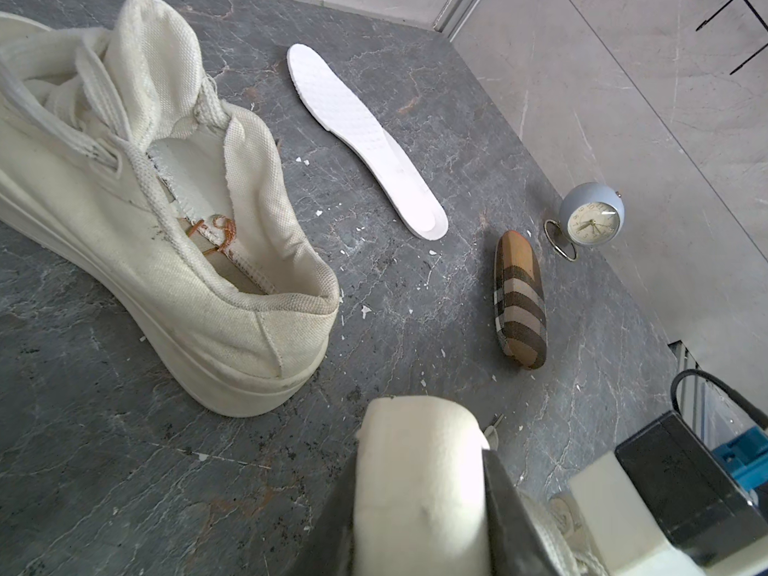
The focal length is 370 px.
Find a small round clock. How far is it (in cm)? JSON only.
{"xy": [589, 221], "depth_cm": 53.4}
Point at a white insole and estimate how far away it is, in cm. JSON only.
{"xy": [340, 112], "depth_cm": 39.0}
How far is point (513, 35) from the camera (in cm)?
69.4
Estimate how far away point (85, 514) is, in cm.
16.1
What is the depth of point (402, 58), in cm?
54.9
